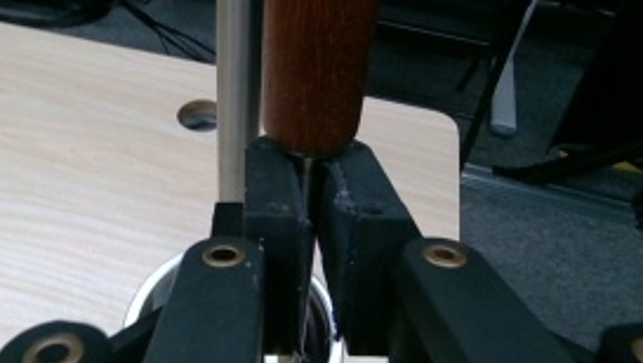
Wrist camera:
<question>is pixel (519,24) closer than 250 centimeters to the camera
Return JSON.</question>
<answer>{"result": true}</answer>
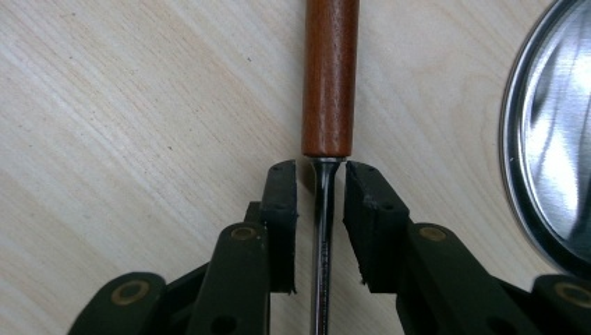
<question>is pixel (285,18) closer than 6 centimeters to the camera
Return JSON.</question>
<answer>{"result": false}</answer>
